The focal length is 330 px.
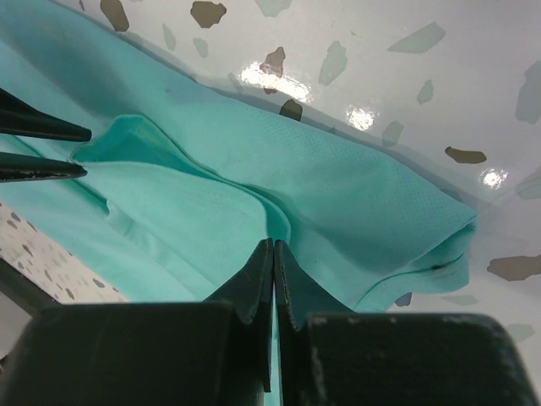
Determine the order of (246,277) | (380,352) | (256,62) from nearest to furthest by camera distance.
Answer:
(380,352) < (246,277) < (256,62)

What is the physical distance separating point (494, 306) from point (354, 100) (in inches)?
4.45

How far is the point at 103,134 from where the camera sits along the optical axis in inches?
7.58

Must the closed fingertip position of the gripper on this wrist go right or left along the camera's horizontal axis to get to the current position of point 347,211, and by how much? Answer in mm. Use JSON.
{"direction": "right", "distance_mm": 33}

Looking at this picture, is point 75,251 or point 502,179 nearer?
point 502,179

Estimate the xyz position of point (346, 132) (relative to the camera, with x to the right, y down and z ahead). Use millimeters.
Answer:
(30, -33, 145)

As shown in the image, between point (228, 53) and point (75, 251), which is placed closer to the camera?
point (228, 53)

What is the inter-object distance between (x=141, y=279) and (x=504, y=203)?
0.270 meters

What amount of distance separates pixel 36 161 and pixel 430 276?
0.629ft

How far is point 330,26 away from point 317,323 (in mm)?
126

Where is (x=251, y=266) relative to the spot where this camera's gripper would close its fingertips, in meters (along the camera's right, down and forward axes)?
(-0.007, 0.001, -0.042)

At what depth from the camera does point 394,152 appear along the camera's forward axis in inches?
5.48

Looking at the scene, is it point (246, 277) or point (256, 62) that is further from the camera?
point (256, 62)

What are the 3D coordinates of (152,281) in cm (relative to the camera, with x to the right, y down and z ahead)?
(-10.6, 6.2, 28.1)

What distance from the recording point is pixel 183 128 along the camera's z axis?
0.553 ft

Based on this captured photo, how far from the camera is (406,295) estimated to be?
170 millimetres

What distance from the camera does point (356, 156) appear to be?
0.137 metres

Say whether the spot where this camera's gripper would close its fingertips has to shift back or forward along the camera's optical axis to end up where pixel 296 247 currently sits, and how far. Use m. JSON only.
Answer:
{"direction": "forward", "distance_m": 0.028}

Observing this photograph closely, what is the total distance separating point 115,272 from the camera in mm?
307

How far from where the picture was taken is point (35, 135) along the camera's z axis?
15.4 centimetres

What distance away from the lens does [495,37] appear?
10.6 centimetres

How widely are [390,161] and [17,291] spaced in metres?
0.620

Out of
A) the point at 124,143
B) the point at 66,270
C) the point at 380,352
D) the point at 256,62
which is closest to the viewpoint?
the point at 380,352

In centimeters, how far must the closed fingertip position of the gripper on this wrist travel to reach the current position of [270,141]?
4.8

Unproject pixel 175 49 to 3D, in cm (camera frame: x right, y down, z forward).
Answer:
(-5.1, -8.0, 16.6)

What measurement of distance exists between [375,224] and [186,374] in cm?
12.5

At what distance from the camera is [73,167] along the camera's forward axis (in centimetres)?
16.9
